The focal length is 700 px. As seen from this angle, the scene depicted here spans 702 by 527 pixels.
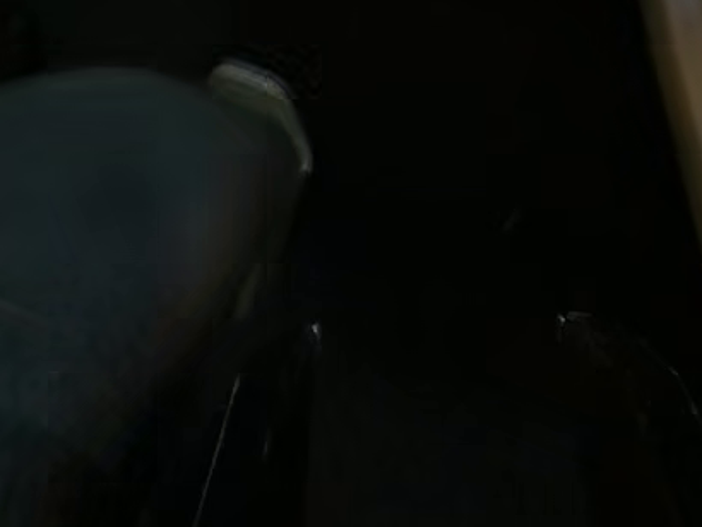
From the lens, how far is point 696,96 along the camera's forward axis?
489mm

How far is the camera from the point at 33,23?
0.590 meters

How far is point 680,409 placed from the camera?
0.252 feet

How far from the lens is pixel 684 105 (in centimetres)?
50.0
